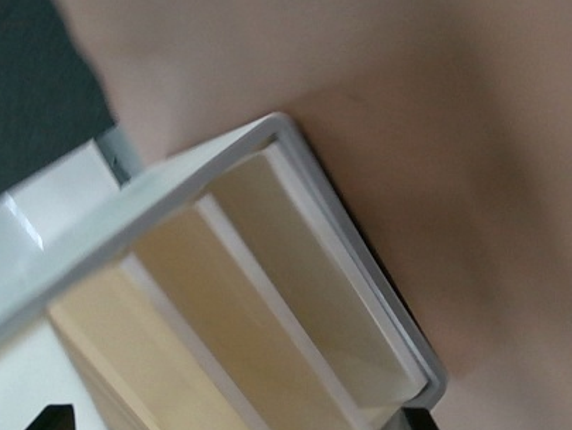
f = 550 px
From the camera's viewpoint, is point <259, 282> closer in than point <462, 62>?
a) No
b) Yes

a) No

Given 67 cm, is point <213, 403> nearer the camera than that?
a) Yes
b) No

a) Yes

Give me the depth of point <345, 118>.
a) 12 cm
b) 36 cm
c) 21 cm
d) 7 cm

b) 36 cm

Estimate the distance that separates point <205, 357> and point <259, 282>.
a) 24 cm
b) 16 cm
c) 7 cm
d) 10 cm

c) 7 cm

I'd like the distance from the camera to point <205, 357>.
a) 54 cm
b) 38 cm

b) 38 cm

